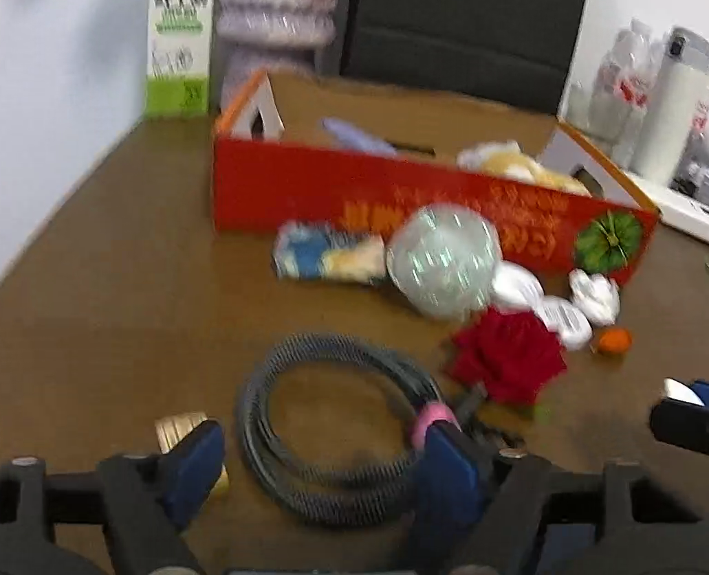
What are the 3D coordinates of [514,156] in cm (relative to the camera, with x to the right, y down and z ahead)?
(13.1, -10.6, 39.6)

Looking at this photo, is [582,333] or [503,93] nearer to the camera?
[582,333]

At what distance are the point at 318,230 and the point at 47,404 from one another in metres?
0.199

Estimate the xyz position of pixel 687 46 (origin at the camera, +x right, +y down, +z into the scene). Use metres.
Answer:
(0.404, -0.291, 0.473)

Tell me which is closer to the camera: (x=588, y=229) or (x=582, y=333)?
(x=582, y=333)

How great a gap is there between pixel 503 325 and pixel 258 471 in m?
0.139

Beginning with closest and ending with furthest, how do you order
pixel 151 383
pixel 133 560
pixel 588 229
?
pixel 133 560 → pixel 151 383 → pixel 588 229

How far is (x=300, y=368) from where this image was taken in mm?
251

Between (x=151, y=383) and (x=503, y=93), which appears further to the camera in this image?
(x=503, y=93)

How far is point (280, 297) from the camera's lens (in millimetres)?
296

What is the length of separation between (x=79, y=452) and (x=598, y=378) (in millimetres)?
278

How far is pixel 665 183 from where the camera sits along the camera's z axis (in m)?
0.576

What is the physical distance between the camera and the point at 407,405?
0.241 m

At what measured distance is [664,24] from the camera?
1.936ft

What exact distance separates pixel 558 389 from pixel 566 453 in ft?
0.149

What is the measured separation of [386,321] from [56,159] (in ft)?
2.064

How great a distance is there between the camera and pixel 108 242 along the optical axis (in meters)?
0.317

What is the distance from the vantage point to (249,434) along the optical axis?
0.204 m

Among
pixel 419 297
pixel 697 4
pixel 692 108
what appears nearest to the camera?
pixel 419 297

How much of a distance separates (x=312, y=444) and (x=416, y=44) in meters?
0.456

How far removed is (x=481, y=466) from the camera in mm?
106

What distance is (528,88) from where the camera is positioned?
0.538 metres

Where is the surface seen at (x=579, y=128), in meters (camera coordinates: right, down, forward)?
(0.287, -0.202, 0.589)
